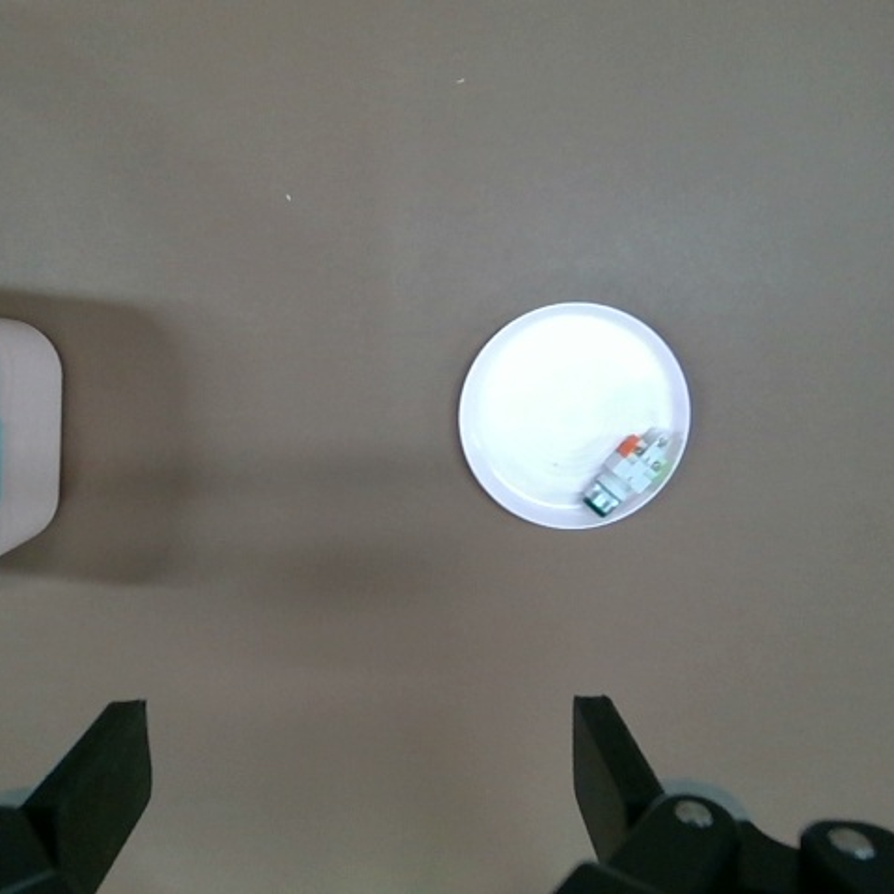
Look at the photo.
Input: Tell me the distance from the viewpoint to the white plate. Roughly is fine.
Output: 60 centimetres
